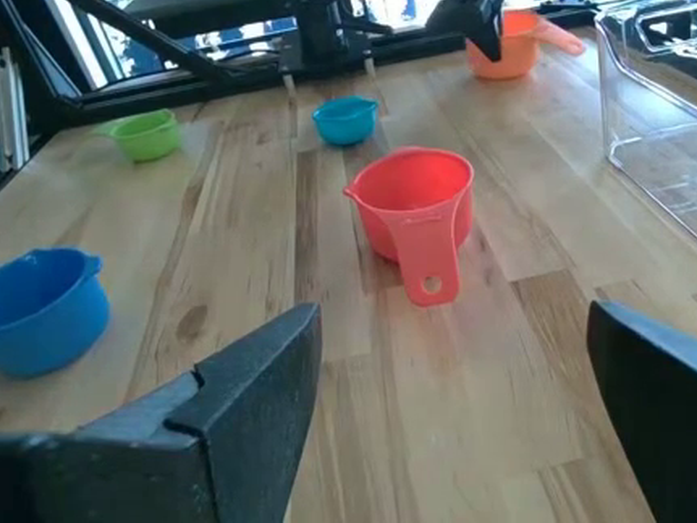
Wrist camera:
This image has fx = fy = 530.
**What direction, left or right, puts the gripper in line with the blue measuring cup seen at (57, 318)?**
Left

**Suppose you drive the end effector forward by 11 centimetres. Would you still come up short of the blue measuring cup seen at (57, 318)? (yes/no)**
Yes

